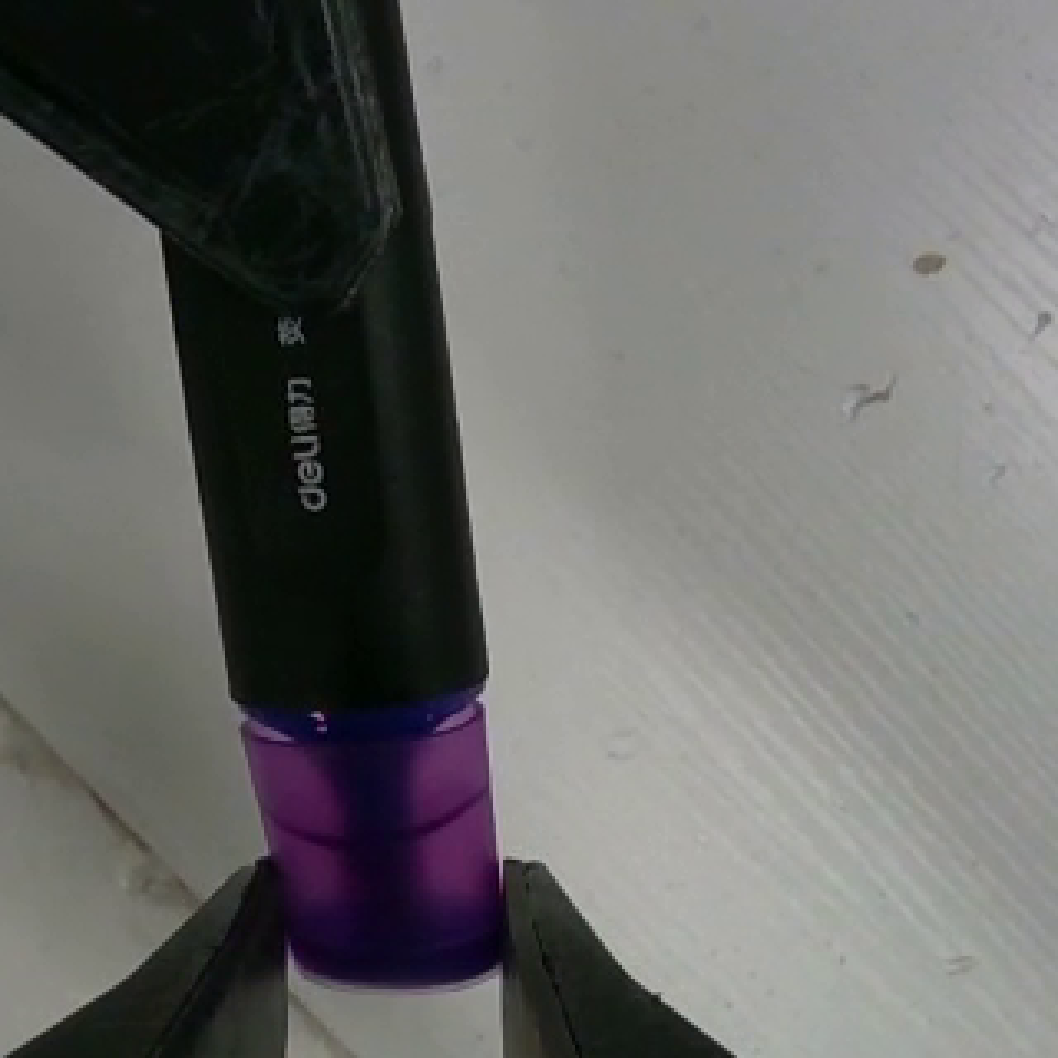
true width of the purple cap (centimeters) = 2.4
